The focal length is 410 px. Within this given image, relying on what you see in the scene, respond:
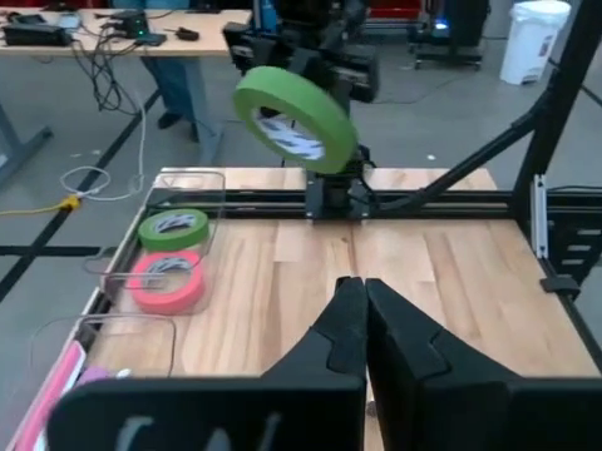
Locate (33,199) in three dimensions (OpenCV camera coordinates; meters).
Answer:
(-1.489, -0.143, 2.359)

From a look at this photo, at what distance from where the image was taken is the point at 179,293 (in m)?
0.639

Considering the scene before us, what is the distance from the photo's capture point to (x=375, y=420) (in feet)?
1.641

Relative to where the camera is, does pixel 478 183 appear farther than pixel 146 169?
No

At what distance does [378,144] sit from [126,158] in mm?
1644

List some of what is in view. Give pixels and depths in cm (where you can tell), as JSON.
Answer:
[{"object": "clear tray", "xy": [195, 183]}, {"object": "pink roll", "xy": [169, 278], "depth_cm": 67.9}]

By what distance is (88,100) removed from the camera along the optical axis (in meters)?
3.338

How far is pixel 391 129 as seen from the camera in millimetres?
2888

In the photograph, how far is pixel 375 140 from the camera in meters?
2.766

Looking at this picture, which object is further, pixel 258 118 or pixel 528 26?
pixel 528 26

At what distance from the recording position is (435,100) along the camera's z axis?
325.1 centimetres

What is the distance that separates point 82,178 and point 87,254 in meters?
0.722

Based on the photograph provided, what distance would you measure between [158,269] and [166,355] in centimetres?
15.7

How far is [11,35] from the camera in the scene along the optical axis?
6.319 feet

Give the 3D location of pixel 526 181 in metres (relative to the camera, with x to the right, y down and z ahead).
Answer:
(0.426, -0.084, 0.738)

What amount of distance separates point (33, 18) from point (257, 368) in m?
2.324

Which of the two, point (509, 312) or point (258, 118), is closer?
point (258, 118)

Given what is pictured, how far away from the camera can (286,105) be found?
33.1 centimetres
